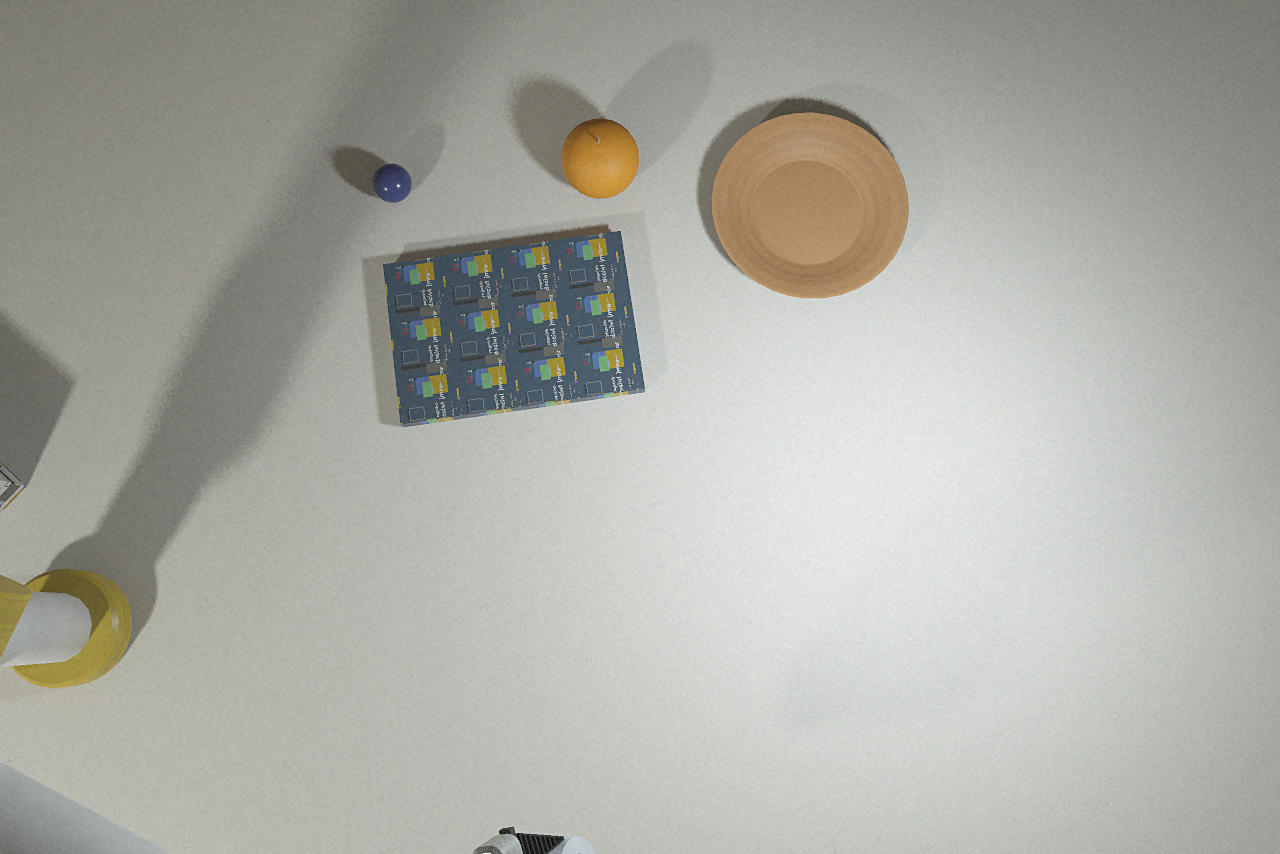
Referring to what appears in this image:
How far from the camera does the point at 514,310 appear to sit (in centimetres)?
104.3

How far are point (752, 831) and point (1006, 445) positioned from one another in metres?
0.450

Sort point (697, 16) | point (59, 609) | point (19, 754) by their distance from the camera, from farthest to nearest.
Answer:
1. point (697, 16)
2. point (19, 754)
3. point (59, 609)

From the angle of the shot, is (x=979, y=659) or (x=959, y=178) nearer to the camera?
(x=979, y=659)

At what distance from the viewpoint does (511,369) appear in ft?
3.385

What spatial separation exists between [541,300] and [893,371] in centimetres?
36.3

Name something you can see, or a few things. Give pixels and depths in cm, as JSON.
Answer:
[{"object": "book", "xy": [512, 329], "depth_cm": 103.9}]

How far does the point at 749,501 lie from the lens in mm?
1026

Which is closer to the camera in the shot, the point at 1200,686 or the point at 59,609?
the point at 59,609

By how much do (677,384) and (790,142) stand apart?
0.283m

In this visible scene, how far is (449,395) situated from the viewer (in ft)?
3.369

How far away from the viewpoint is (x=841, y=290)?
104.1 centimetres

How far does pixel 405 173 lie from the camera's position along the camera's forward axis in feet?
3.464

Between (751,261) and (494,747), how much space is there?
21.25 inches

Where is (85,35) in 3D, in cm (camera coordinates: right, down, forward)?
(-59.7, -42.2, 111.6)

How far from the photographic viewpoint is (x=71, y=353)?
3.452ft

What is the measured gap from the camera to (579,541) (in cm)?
101.8

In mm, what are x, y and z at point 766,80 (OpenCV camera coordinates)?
(135, -371, 1108)
